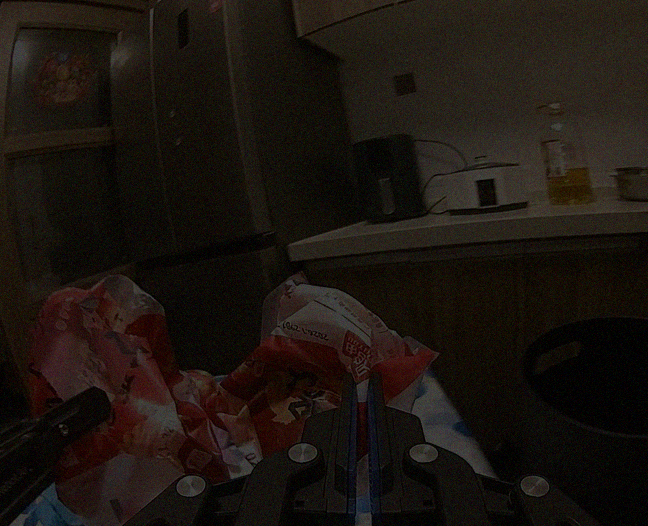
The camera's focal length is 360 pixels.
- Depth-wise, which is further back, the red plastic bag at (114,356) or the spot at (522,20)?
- the spot at (522,20)
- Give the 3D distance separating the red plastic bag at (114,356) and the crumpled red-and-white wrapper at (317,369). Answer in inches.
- about 4.5 inches
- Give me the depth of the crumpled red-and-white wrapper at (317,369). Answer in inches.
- about 5.1 inches
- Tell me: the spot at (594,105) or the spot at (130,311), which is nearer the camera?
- the spot at (130,311)
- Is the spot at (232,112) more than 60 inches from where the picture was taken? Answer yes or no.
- no
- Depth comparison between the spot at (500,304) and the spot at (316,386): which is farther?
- the spot at (500,304)
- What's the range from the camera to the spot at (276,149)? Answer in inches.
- about 40.7 inches
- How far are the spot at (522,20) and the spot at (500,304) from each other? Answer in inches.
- about 43.9 inches
